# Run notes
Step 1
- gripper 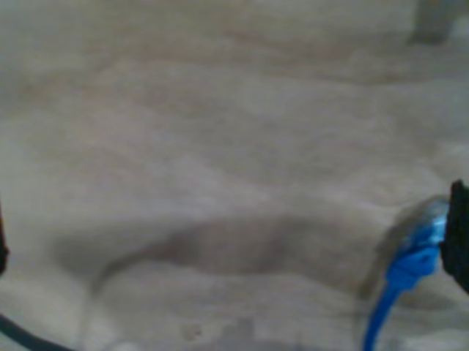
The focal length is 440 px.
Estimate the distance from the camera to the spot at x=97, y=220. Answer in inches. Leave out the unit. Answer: 9.5
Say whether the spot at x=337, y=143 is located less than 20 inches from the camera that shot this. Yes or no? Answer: yes
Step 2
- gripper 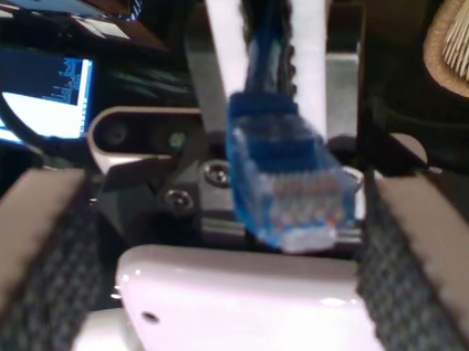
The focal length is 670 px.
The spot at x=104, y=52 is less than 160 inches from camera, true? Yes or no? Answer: yes
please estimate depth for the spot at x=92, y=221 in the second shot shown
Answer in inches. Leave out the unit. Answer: 4.7
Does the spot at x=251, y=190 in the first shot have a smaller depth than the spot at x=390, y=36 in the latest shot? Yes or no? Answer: yes
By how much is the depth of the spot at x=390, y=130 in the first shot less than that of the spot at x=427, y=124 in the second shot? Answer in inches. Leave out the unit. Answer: 88.3
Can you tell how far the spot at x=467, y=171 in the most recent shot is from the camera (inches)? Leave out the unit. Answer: 94.5
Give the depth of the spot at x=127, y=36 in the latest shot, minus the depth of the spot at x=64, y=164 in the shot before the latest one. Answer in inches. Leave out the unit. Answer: 76.7
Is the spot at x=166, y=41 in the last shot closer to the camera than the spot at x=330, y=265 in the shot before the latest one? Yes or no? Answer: no
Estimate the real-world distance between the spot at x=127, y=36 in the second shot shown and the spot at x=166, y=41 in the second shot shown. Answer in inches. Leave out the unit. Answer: 5.3
